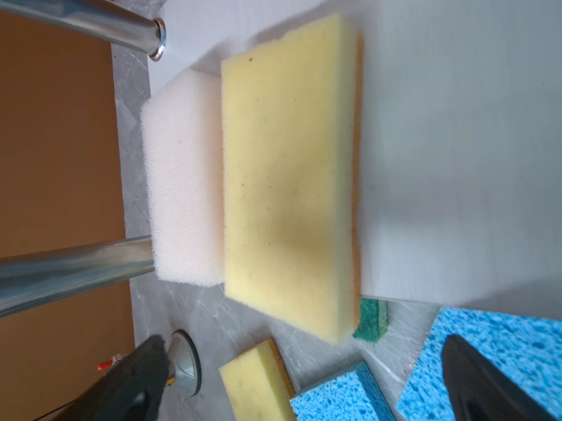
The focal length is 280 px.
what's the in-plane offset to the pale yellow sponge near column 259, row 386 from the tool tip's line
(in m)
Answer:
Left by 0.04 m / down by 0.16 m.
In a straight line, how far is the dark green sponge near column 372, row 327 from the fingertips (m)?
Answer:
Approximately 0.09 m.
What is the remaining forward travel for the fingers to reach the pale yellow sponge near column 259, row 386 (m)?
Answer:
Approximately 0.08 m.
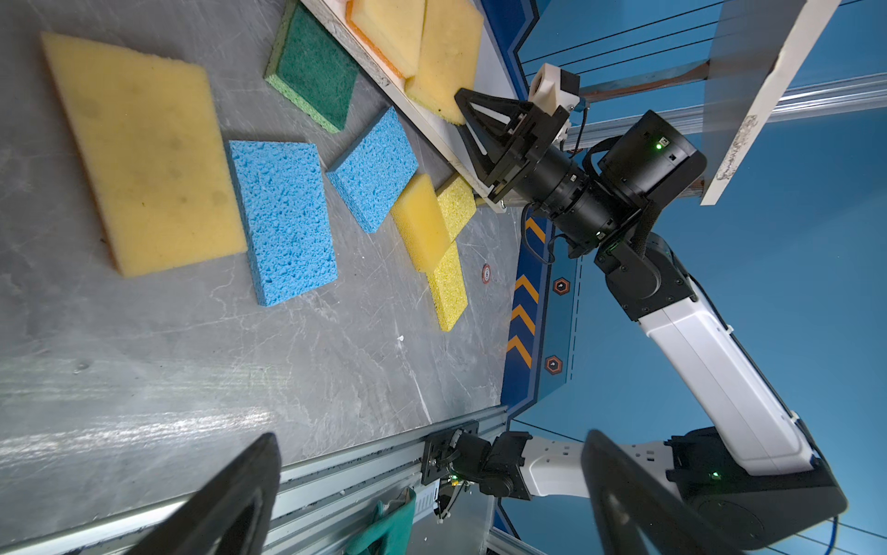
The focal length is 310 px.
what's the in-plane offset to the dark green sponge near column 312, row 70 from the tool tip's line
(in m)
Answer:
Left by 0.10 m / up by 0.11 m.
In a straight line, how far is the yellow sponge near column 417, row 214 from the fingertips (m)?
Answer:
Approximately 0.33 m.
What is the remaining forward travel for the fingers to reach the dark green sponge near column 312, row 70 (m)?
Answer:
Approximately 0.25 m.
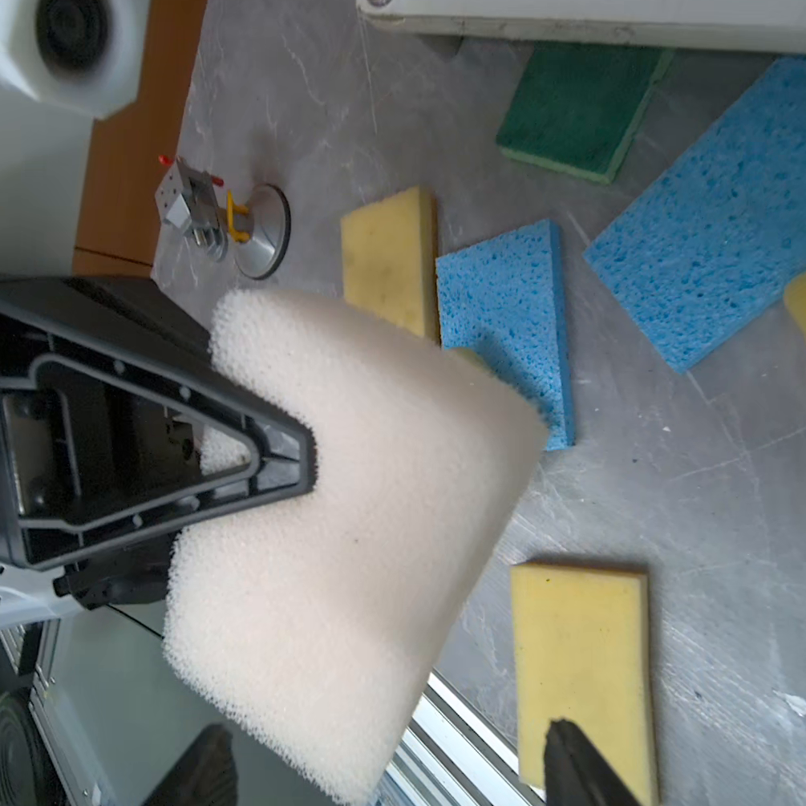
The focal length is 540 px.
what's the in-plane offset to the dark green sponge near column 585, row 87 from the tool tip's line
(in m)
Answer:
Right by 0.11 m / up by 0.12 m.
In a straight line, how far is the pale sponge near column 322, row 585 from the fingertips (m)?
Answer:
Approximately 0.04 m.
What is the remaining forward travel for the fingers to reach the dark green sponge near column 585, row 87 (m)?
Answer:
Approximately 0.26 m.
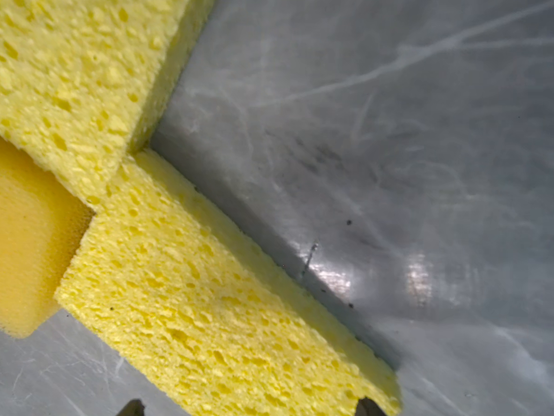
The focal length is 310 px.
what's the in-plane offset to the thicker yellow sponge near column 172, row 285 from the tool tip's line
(in m)
Answer:
Left by 0.03 m / up by 0.02 m.
What is the remaining forward travel for the fingers to reach the thicker yellow sponge near column 172, row 285 (m)?
Answer:
Approximately 0.03 m.
